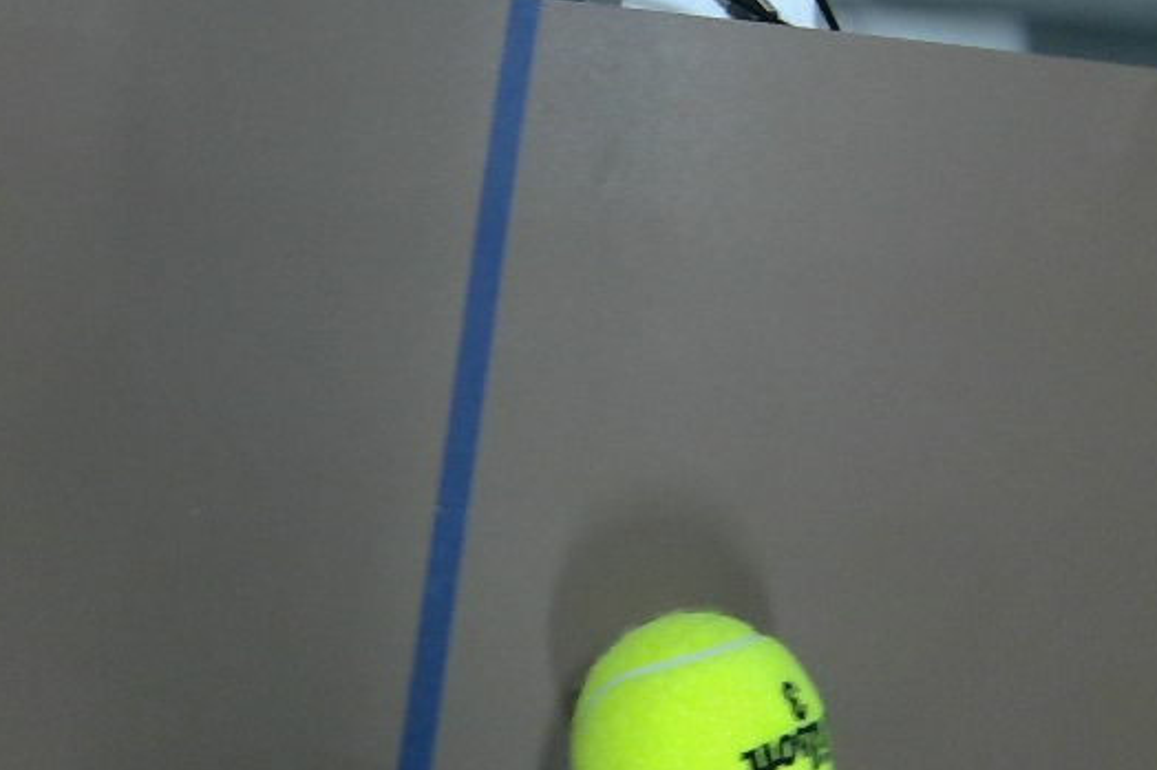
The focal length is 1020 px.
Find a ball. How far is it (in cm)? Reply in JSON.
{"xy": [698, 718], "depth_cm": 25.4}
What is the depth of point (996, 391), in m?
0.329
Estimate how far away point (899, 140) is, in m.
0.339
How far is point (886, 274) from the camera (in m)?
0.332
